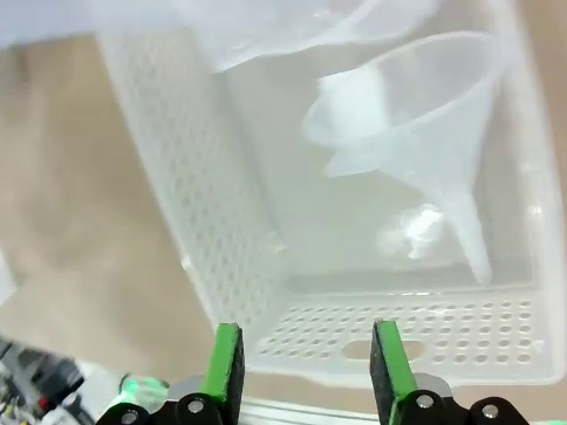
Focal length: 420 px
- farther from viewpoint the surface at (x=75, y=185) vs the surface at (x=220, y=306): surface at (x=75, y=185)
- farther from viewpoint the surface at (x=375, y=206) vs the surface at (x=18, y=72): surface at (x=18, y=72)
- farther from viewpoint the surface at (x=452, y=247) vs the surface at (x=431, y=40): surface at (x=452, y=247)
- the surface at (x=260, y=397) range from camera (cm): 40.7
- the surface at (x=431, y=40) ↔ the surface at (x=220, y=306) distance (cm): 21.2
